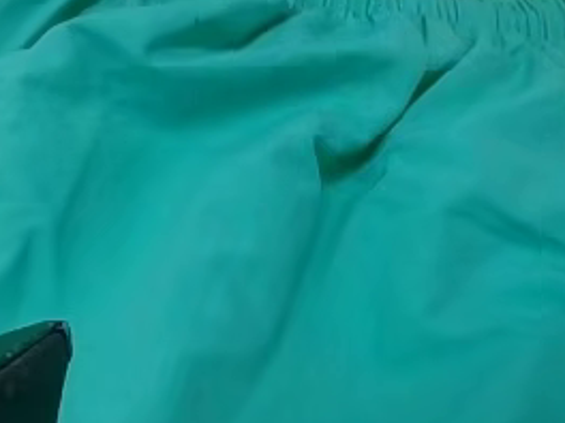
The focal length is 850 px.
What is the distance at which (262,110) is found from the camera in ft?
0.737

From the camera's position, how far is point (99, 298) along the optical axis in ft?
0.633

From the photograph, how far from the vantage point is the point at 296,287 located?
0.197m

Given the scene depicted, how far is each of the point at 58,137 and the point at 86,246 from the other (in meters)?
0.029

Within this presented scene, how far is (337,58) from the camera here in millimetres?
230

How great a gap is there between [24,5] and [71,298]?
0.095m

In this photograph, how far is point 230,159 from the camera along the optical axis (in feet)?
0.701

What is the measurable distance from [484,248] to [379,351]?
0.121 ft

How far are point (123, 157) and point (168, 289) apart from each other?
4.2cm

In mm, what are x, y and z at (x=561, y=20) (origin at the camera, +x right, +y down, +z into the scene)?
(79, -54, 247)

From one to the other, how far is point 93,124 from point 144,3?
0.048 meters

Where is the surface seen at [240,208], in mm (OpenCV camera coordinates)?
(-10, 0, 200)

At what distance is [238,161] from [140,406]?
69mm

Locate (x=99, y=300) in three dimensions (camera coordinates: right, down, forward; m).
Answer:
(-0.042, 0.021, 0.192)

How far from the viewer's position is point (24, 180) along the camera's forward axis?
0.658ft

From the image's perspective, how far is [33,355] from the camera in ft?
0.290

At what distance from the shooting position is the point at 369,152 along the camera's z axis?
0.725 feet

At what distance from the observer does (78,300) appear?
0.633 ft
